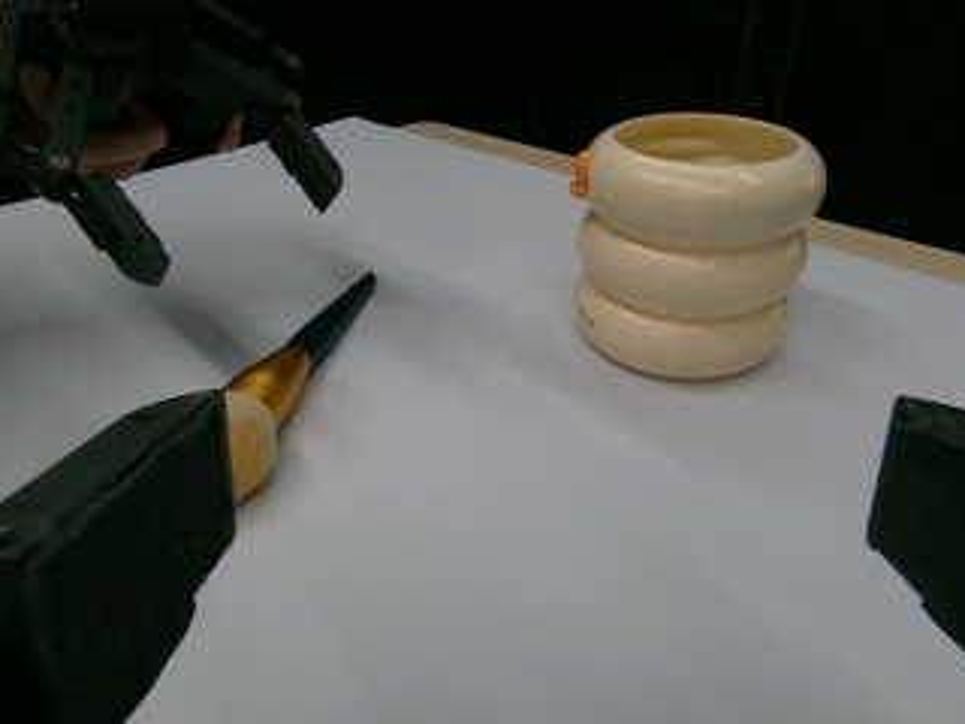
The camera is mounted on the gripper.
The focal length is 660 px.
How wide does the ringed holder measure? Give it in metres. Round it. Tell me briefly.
The real-world width of the ringed holder is close to 0.10m.

